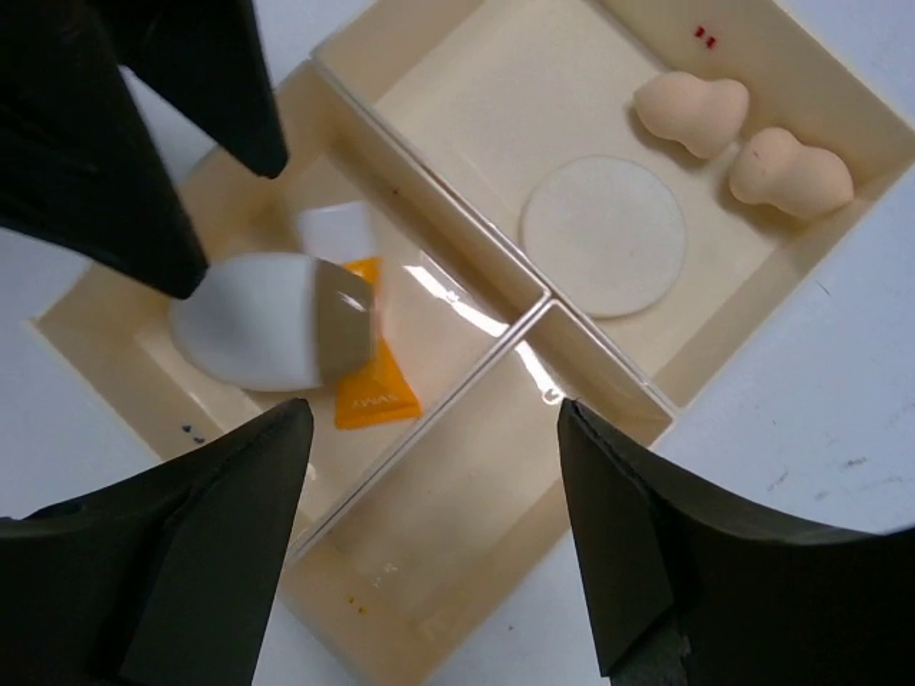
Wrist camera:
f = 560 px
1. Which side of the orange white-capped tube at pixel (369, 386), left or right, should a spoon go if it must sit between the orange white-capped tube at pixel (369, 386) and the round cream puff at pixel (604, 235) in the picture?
right
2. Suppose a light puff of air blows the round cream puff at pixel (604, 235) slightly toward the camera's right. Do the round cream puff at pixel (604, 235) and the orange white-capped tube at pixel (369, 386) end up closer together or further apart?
further apart
